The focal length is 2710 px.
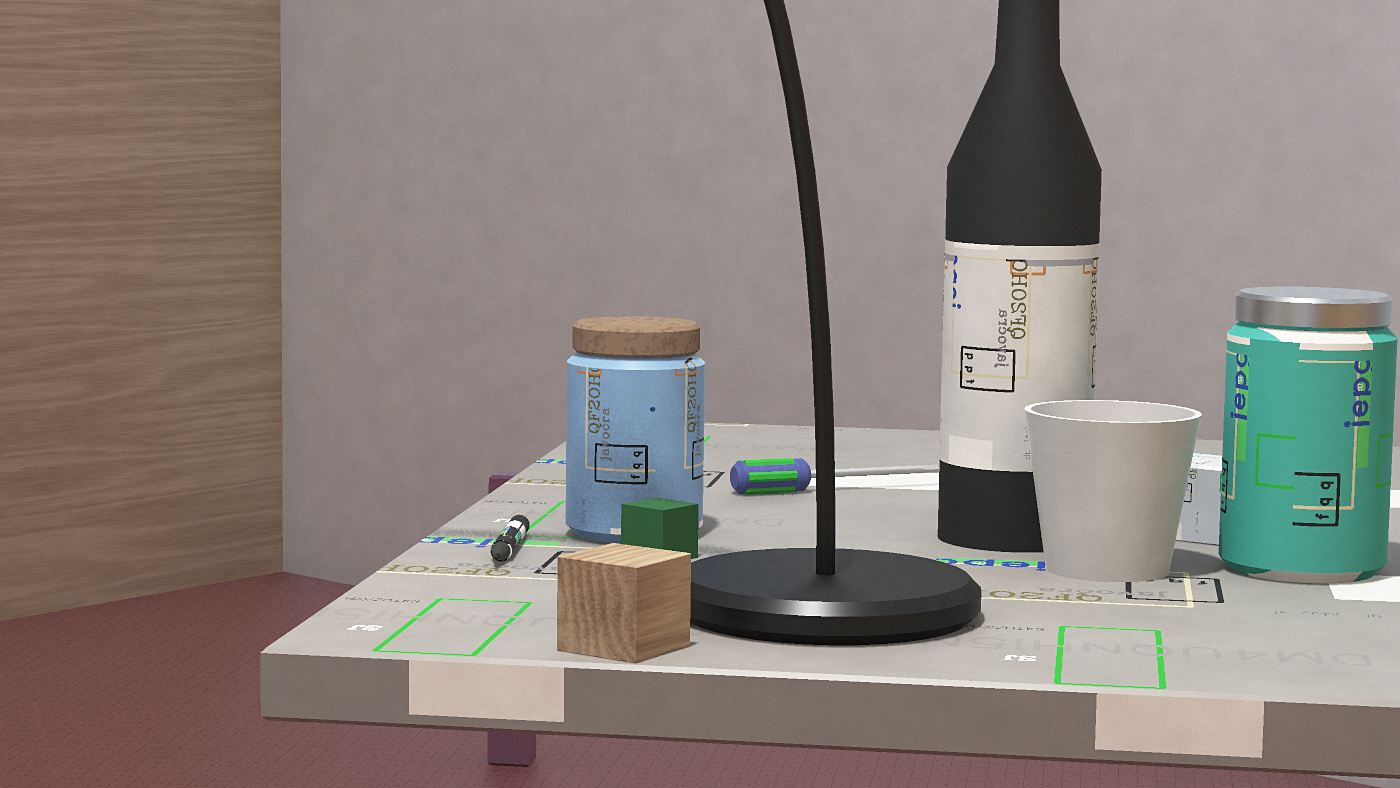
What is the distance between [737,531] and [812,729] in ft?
1.056

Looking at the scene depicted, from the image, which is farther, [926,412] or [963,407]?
[926,412]

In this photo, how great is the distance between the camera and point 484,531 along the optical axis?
1.361 metres

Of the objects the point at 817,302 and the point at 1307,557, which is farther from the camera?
the point at 1307,557

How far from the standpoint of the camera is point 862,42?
4.091 metres

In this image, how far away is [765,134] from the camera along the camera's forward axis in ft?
13.865

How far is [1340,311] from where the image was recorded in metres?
1.238

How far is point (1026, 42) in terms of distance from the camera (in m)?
1.317

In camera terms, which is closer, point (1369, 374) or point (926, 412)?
point (1369, 374)

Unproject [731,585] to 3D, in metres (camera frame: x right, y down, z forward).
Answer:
(0.013, 0.080, 1.137)

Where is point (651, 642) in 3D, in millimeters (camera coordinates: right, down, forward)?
(-19, 99, 1077)

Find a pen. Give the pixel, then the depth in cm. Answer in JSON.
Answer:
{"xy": [510, 538], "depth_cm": 129.0}

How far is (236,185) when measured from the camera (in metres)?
4.882

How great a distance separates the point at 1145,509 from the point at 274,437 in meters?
3.890

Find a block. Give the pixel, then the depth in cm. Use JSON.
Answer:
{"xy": [661, 525], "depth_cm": 127.6}

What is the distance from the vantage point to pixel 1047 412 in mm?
1297

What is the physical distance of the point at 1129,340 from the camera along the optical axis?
3.835 m

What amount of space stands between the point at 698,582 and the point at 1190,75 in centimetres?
273.1

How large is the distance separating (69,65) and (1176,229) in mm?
1937
